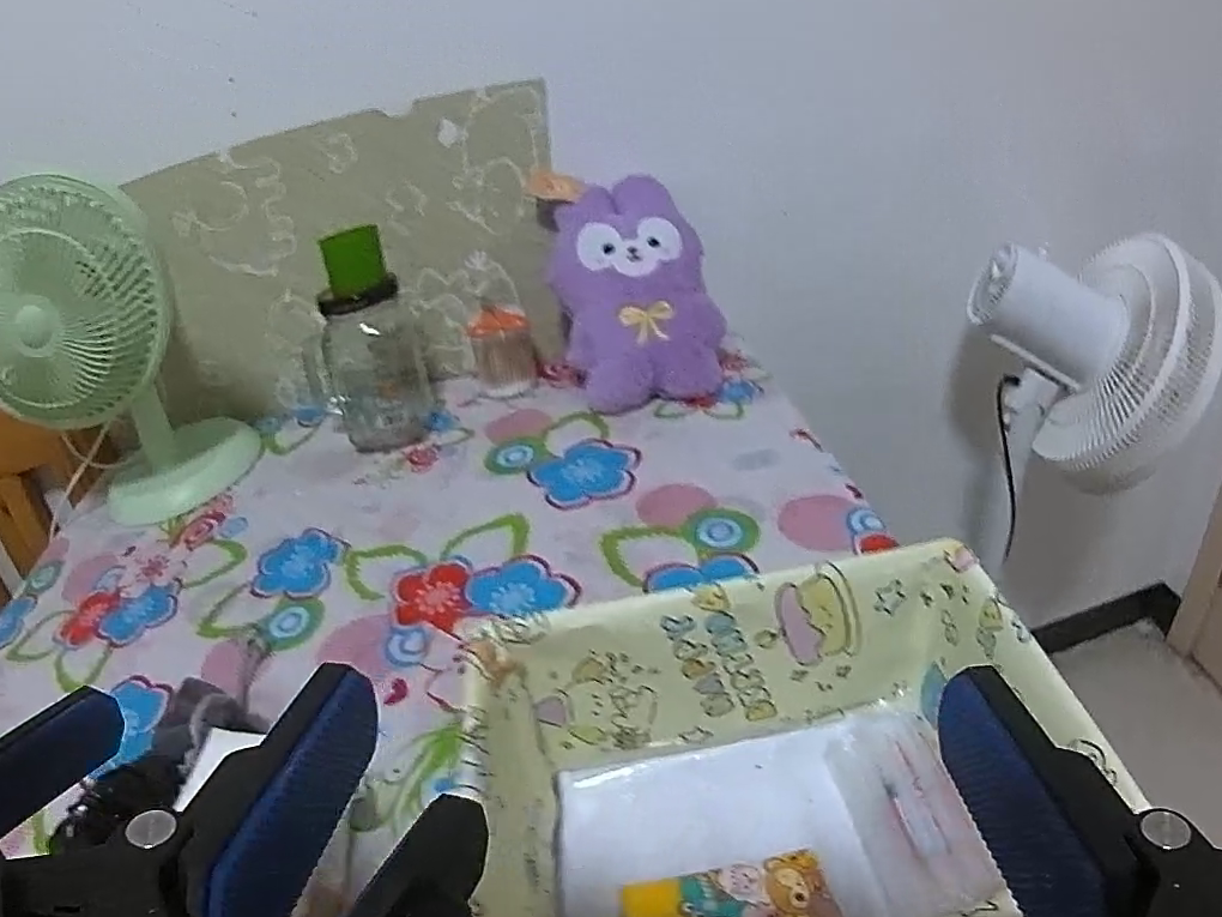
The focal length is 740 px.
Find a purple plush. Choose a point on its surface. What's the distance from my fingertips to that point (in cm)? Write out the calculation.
Where the fingertips would meet: pixel (661, 673), depth ≈ 12.9 cm
Purple plush: pixel (624, 266), depth ≈ 61.2 cm
Ahead = object depth − fingertip depth = 61.2 − 12.9 = 48.3 cm
Right of the fingertips ≈ -2.7 cm
Down from the fingertips ≈ -20.9 cm
Distance = √(ahead² + right² + down²) = √(48.3² + (-2.7)² + (-20.9)²) = 52.7 cm
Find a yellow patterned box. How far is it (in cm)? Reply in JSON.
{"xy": [705, 776], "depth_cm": 29.9}
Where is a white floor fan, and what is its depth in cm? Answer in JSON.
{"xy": [1124, 343], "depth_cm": 62.3}
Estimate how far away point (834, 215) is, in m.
0.732
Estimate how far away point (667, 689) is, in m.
0.283
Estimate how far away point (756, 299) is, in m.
0.763
